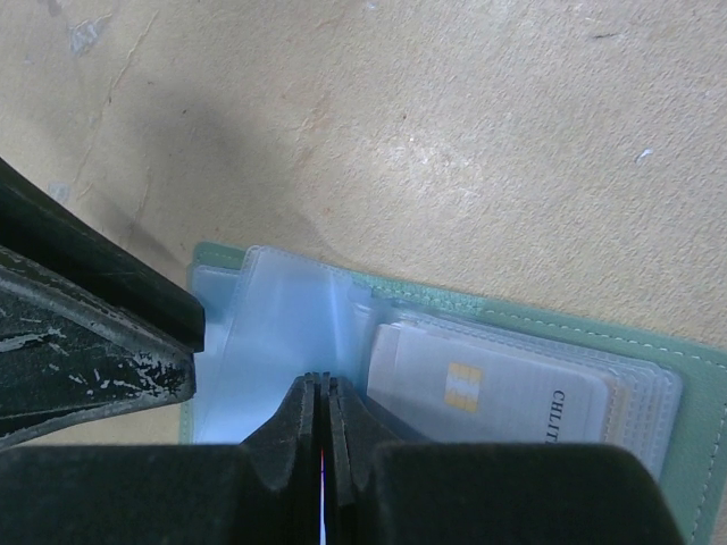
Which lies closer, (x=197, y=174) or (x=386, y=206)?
(x=386, y=206)

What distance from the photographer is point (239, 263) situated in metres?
0.171

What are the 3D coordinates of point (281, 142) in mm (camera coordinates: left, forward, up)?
(27, 160, 43)

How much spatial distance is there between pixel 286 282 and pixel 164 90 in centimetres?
9.1

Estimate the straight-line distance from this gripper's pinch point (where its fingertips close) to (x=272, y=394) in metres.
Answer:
0.024

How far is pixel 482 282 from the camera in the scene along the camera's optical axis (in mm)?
136

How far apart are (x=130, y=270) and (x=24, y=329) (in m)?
0.034

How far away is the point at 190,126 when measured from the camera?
0.177 meters

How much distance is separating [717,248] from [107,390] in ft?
0.469

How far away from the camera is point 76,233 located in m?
0.125

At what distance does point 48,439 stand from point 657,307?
0.262 metres

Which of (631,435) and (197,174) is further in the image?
(197,174)

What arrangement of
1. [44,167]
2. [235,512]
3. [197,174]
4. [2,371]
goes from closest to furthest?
[235,512] < [2,371] < [197,174] < [44,167]

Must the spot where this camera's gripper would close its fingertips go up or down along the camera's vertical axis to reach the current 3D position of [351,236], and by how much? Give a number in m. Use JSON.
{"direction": "up", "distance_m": 0.049}

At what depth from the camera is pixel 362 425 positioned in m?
0.099

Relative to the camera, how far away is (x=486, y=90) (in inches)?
5.18

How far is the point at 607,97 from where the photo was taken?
12.0 centimetres

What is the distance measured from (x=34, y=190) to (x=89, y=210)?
0.279ft

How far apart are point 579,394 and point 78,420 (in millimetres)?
116

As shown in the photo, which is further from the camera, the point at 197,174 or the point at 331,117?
the point at 197,174

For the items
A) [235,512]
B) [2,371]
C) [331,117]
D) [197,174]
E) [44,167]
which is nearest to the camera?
[235,512]

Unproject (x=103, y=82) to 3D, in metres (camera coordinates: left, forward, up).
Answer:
(0.107, 0.196, 0.078)

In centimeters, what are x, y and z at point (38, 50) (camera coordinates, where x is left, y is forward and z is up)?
(14.8, 21.3, 10.1)

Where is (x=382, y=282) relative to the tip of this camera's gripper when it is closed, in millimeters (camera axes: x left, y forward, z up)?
(-18, 3, 35)

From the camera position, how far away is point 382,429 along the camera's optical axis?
0.098 m

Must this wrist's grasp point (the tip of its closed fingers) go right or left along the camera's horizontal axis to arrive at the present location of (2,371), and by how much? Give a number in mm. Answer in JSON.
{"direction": "left", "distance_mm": 68}

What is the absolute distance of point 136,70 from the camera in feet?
0.613
